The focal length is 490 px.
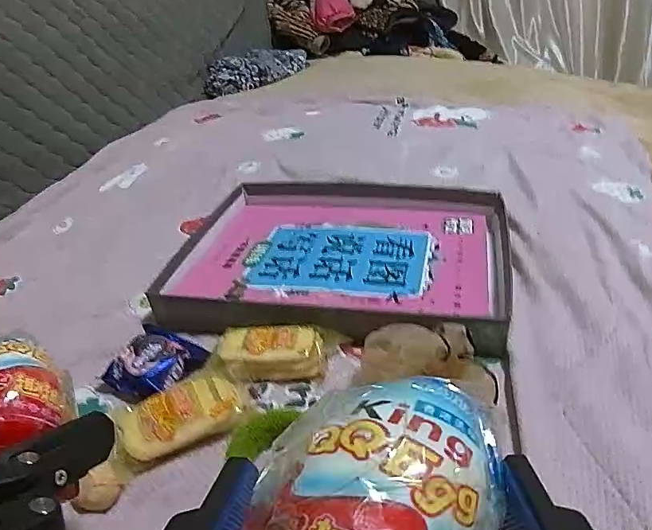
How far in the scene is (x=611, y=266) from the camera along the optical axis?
420 millimetres

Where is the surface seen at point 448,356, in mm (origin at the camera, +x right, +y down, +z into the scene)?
(75, 55, 289)

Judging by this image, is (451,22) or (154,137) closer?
(154,137)

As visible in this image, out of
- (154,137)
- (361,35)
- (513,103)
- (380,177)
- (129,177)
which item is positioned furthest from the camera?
(361,35)

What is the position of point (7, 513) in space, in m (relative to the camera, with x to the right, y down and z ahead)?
(-0.078, 0.054, 0.087)

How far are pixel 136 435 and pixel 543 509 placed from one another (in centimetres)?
26.3

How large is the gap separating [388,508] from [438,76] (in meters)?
1.388

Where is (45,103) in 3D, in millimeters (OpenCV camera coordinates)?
(-559, -339, 823)

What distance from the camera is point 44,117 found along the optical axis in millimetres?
826

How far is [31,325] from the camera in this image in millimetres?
420

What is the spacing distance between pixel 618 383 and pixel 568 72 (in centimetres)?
246.8

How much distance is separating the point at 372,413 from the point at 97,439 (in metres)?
0.107

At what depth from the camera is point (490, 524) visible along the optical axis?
0.085 m

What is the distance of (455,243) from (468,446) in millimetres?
405

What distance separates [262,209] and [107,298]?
21.3 cm

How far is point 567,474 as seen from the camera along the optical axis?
0.236m

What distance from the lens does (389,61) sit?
156.1cm

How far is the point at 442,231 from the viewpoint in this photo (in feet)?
1.644

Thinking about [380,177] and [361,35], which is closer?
[380,177]

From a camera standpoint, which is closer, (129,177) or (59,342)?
(59,342)

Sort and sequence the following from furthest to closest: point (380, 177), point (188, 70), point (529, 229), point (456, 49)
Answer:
point (456, 49), point (188, 70), point (380, 177), point (529, 229)

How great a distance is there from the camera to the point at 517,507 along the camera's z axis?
85 mm

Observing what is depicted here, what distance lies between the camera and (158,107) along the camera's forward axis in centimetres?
116.2
